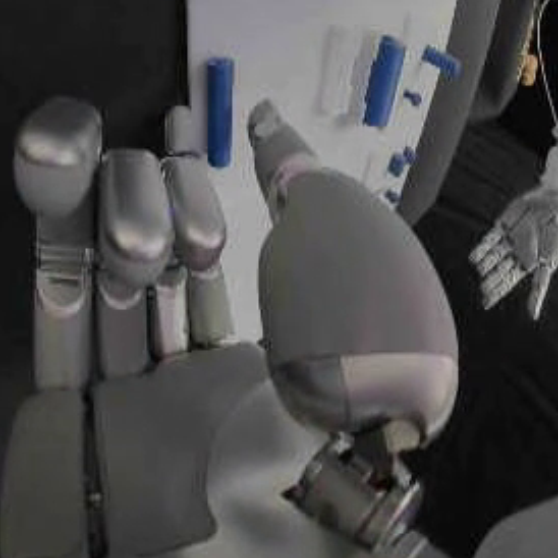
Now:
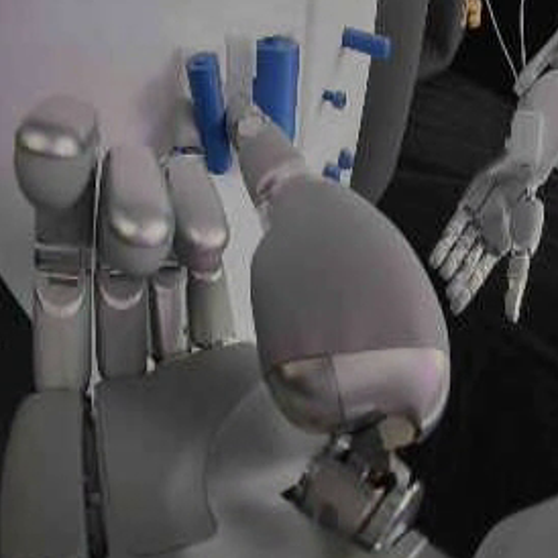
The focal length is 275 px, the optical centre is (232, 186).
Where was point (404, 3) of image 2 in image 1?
[468, 40]
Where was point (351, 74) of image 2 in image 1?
[425, 82]
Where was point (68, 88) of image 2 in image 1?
[274, 13]
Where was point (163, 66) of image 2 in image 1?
[325, 26]
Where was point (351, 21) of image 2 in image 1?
[430, 41]
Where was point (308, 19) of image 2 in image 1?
[404, 31]
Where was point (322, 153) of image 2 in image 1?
[394, 144]
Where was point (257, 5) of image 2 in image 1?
[380, 7]
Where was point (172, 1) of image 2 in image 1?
out of view
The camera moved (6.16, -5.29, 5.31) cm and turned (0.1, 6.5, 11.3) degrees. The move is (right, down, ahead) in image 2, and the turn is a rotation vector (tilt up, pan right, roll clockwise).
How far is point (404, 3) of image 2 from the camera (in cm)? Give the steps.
Match in image 1: (468, 40)
Lens distortion: too large to triangulate
Estimated depth ≈ 36.1 cm
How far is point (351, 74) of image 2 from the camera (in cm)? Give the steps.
Match in image 1: (425, 82)
Lens distortion: too large to triangulate
Estimated depth ≈ 27.3 cm
